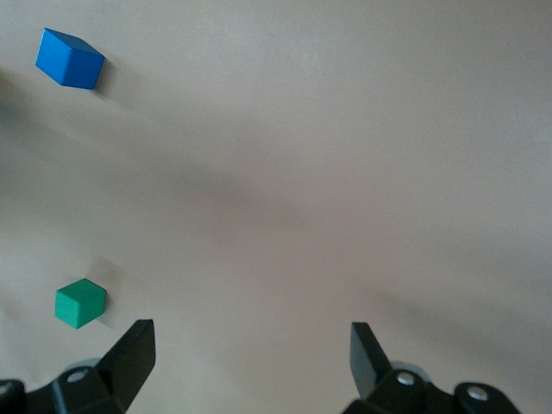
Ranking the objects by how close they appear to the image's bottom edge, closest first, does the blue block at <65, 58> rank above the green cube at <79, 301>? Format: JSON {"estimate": "no"}
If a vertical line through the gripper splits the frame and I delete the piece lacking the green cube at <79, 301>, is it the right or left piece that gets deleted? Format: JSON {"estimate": "right"}
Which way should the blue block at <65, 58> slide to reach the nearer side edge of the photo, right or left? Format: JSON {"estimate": "left"}
